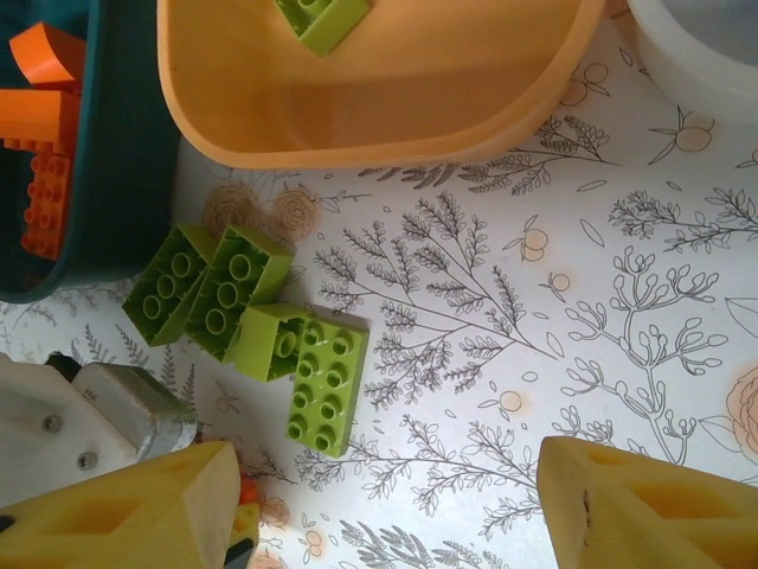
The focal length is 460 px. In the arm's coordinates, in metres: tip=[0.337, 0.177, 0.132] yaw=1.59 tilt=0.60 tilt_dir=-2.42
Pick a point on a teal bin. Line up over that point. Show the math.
Teal bin: at (124, 154)
Spot straight below the gripper: (496, 366)
Gap right in the image ≈ -0.169 m
Gap up in the image ≈ 0.103 m
Image right, in the arm's axes = (cos(yaw), sin(yaw)) = (cos(1.59), sin(1.59)) = (-0.019, 1.000)
Image up, in the arm's axes = (-sin(yaw), cos(yaw)) = (-1.000, -0.019)
Move = gap right · image right + gap up · image up = -0.169 · (-0.019, 1.000) + 0.103 · (-1.000, -0.019) = (-0.100, -0.171) m
New position = tip + move = (0.337, 0.177) + (-0.100, -0.171) = (0.237, 0.006) m
Distance to move = √((-0.100)² + (-0.171)²) = 0.198 m
Lined up before moving (within 0.02 m)? 0.198 ≥ 0.02, so no
